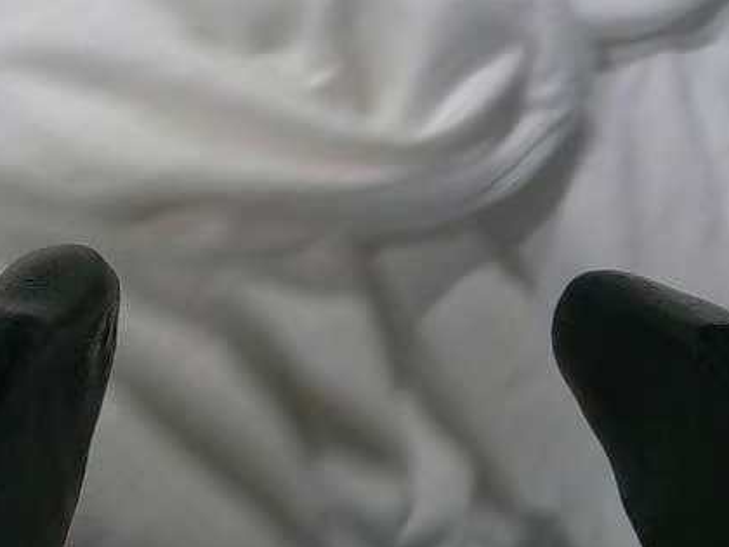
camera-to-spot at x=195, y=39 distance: 12.2 cm
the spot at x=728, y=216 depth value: 16.5 cm
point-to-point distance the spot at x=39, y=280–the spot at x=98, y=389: 1.9 cm
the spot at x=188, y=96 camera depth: 11.9 cm
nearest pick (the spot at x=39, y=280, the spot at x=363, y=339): the spot at x=39, y=280
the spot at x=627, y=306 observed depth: 9.1 cm
